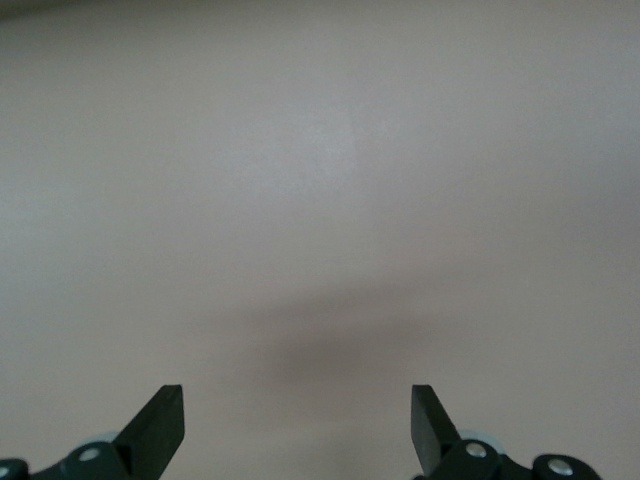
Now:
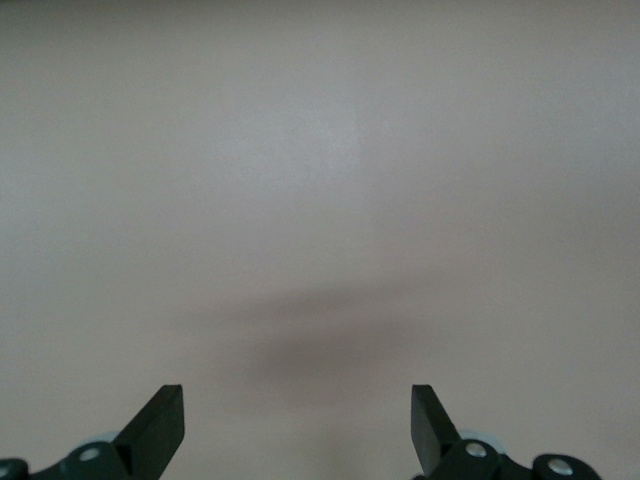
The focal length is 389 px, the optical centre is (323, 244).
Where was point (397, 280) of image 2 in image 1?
[398, 284]
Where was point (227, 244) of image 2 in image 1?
[225, 252]
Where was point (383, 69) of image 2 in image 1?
[378, 69]
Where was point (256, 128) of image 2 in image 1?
[251, 134]
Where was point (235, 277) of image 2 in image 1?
[234, 285]
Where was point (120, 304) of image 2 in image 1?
[123, 314]
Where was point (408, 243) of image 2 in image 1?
[409, 246]
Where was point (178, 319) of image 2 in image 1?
[180, 327]
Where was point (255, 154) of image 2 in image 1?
[250, 161]
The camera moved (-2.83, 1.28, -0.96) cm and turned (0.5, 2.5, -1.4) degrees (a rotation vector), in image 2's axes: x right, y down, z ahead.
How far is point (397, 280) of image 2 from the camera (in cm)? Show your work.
In image 1: (398, 284)
Lens distortion: small
With the camera's turn undone = (398, 284) rotated by (-0.5, -2.5, 1.4) degrees = (380, 289)
Parallax in x = 380 - 397 = -17 px
Pixels from centre = 380 - 323 = 57 px
Depth = (focal length * move right - pixels from centre * move ahead) / parallax = (389 * (-2.83) - 57 * (-0.96)) / (-17) = (-1100.87 - (-54.72)) / (-17) = -1046.15 / (-17) = 61.5 cm
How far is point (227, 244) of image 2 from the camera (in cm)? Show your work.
In image 1: (225, 252)
Lens distortion: small
With the camera's turn undone = (225, 252) rotated by (-0.5, -2.5, 1.4) degrees = (207, 253)
Parallax in x = 207 - 227 = -20 px
Pixels from centre = 207 - 323 = -116 px
Depth = (focal length * move right - pixels from centre * move ahead) / parallax = (389 * (-2.83) - (-116) * (-0.96)) / (-20) = (-1100.87 - 111.36) / (-20) = -1212.23 / (-20) = 60.6 cm
